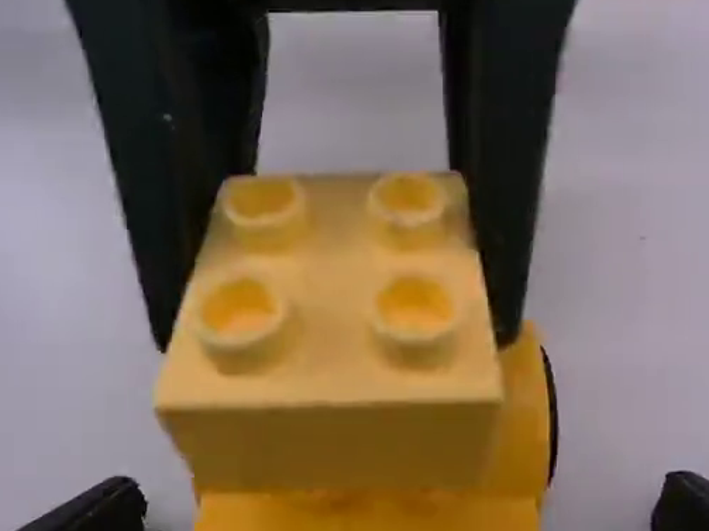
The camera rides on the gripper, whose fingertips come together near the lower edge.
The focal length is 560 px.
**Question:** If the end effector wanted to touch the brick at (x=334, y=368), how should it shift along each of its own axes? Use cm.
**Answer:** 0.7 left, 4.4 up, 2.5 back

